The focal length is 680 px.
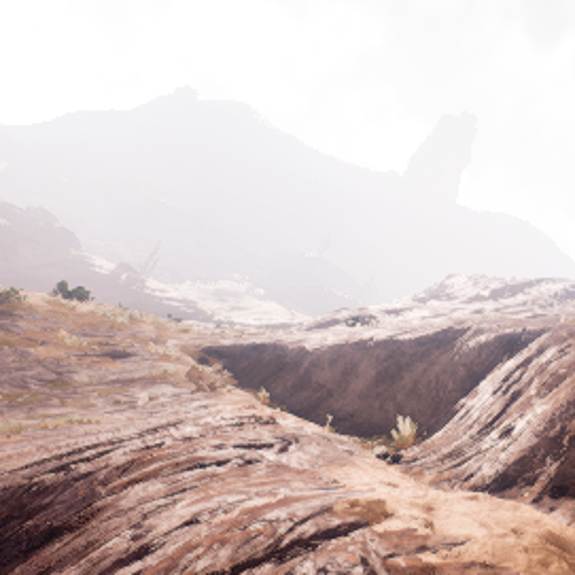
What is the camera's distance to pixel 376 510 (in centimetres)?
372

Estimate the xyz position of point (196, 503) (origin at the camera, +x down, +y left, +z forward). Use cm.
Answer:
(133, 51, 451)

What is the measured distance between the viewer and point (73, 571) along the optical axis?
14.3 feet

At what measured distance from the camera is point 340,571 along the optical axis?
10.2 feet

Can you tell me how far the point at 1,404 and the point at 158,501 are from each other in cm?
1053

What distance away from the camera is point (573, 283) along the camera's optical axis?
4422 centimetres

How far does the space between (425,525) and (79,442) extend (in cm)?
511

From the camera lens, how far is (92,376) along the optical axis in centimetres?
1628

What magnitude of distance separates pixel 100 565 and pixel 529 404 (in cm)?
696

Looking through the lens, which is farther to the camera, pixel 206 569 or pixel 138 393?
pixel 138 393

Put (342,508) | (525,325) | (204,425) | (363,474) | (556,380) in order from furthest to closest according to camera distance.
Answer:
(525,325)
(556,380)
(204,425)
(363,474)
(342,508)

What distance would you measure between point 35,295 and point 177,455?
1746 centimetres

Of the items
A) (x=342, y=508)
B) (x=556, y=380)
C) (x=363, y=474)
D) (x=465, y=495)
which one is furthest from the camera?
(x=556, y=380)

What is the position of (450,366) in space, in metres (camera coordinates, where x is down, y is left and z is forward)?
(1.72, -3.60, 14.39)

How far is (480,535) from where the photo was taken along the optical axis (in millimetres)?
3358

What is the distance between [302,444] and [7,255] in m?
73.5

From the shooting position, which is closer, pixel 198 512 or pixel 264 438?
pixel 198 512

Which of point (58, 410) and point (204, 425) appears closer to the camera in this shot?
point (204, 425)

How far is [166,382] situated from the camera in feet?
51.7

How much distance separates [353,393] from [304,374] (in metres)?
1.65

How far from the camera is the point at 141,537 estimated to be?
427 cm

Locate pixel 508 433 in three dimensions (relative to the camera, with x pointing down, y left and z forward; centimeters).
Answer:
(198, -300, 886)

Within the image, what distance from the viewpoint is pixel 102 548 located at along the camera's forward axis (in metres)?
4.48
